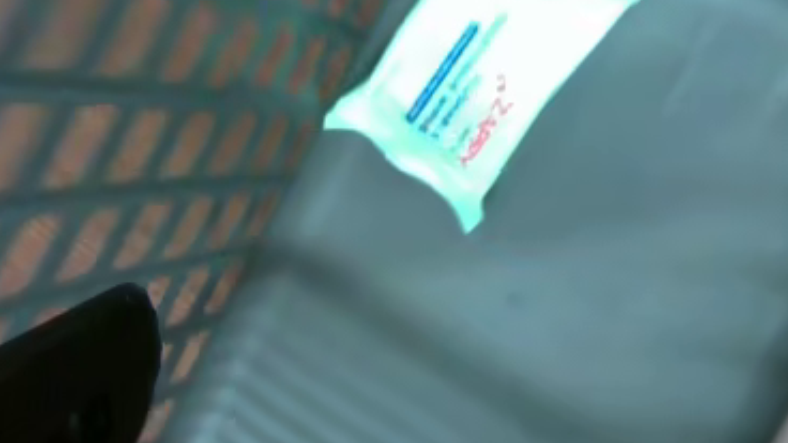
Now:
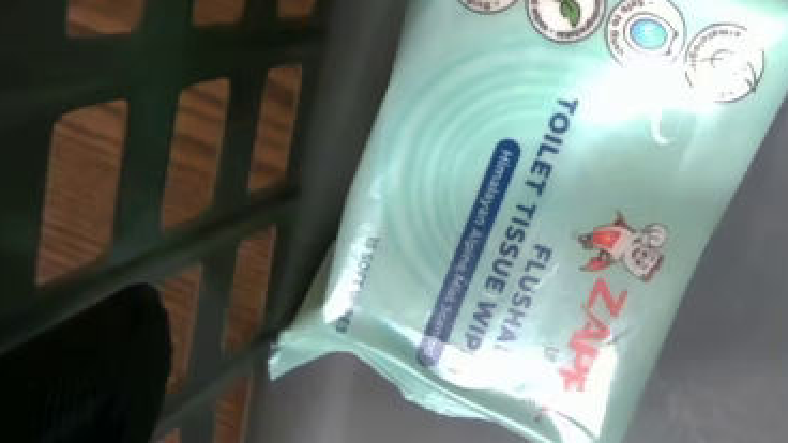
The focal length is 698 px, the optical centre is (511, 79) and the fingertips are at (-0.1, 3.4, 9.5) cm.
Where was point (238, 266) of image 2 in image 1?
[330, 64]
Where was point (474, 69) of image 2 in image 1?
out of view
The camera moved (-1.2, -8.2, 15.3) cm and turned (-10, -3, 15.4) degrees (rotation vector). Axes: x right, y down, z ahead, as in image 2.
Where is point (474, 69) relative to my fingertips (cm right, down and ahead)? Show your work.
Same point in image 1: out of view, so can't triangulate
Depth ≈ 13.1 cm
Right of the camera = (x − centre x) × depth ÷ focal length = (474 − 511) × 13.1 ÷ 698 = -0.7 cm
Down from the camera = (y − centre y) × depth ÷ focal length = (69 − 79) × 13.1 ÷ 698 = -0.2 cm
From the fingertips = (right, down, depth) − fingertips = (-0.7, -0.2, 13.1) − (-0.1, 3.4, 9.5) = (-0.6, -3.6, 3.6) cm
Between the fingers? no
